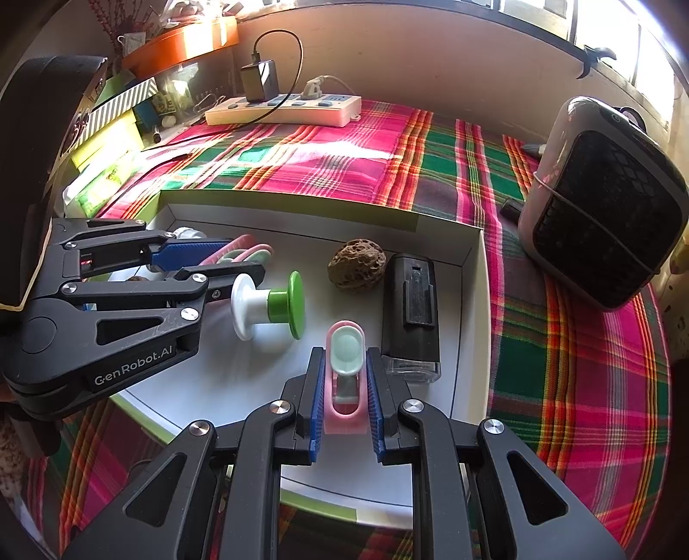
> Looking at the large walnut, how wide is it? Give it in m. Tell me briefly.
Around 0.031 meters, I'd say.
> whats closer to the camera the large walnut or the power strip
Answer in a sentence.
The large walnut is in front.
